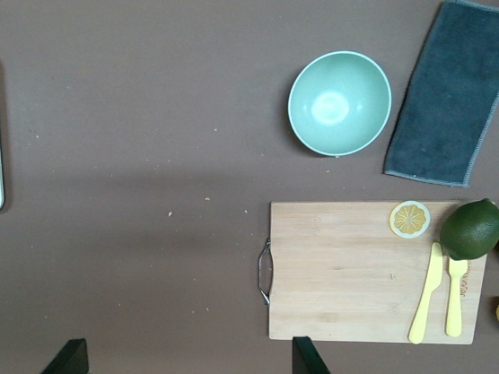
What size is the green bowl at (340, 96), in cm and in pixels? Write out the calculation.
Real size ≈ 13.4 cm
Opposite edges: (339, 51), (339, 155)
Size in pixels = 155 - 51 = 104 px
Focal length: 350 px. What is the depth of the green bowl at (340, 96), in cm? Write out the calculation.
Distance = focal length × real size / size in pixels = 350 × 13.4 / 104 = 45.1 cm
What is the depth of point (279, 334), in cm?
58.7
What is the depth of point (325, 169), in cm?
52.9
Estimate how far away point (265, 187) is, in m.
0.543
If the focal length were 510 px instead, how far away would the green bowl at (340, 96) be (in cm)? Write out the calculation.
Distance = focal length × real size / size in pixels = 510 × 13.4 / 104 = 65.7 cm
